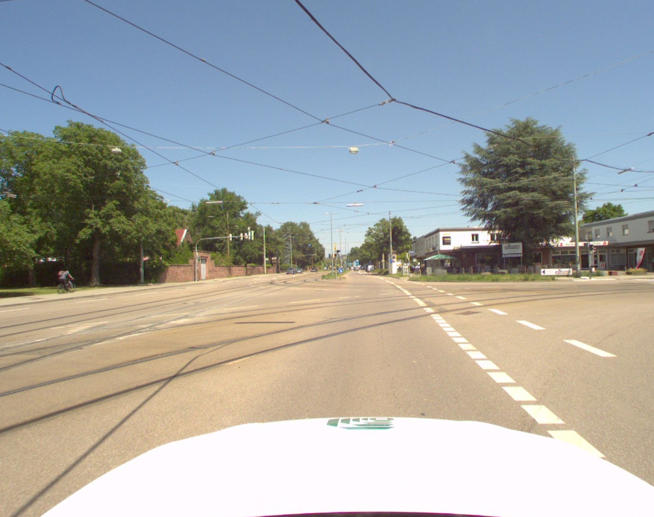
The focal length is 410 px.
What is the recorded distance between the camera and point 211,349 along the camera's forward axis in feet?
26.4

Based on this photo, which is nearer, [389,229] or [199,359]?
[199,359]

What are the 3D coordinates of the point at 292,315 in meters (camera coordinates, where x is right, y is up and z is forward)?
(-1.03, -1.79, 13.13)

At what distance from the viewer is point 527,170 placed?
44639 mm

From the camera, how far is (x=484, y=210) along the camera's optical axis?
49.7 meters

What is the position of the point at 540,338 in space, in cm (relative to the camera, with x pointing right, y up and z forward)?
(443, -162, 816)

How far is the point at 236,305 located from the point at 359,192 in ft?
26.4

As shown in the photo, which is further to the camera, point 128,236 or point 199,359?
point 128,236

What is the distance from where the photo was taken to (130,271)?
44175mm

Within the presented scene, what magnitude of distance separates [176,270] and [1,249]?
22.2 m

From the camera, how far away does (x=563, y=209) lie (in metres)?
41.7

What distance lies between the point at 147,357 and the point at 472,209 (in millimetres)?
44018

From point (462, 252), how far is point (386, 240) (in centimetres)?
1964

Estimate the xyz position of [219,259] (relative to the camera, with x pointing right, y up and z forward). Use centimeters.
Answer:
(-1729, -24, 6908)

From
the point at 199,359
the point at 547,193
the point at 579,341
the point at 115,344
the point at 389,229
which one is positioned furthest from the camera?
the point at 389,229

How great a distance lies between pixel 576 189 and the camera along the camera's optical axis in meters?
38.2

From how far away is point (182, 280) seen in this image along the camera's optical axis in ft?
165

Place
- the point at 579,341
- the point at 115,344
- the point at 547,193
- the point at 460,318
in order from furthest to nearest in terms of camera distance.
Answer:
the point at 547,193, the point at 460,318, the point at 115,344, the point at 579,341

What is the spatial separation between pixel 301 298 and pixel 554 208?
34238 millimetres

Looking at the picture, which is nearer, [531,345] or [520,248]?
[531,345]

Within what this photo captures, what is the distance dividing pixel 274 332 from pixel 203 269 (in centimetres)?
5018

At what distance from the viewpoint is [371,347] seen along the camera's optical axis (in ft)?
25.2

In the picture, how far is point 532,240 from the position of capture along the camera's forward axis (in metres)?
44.7
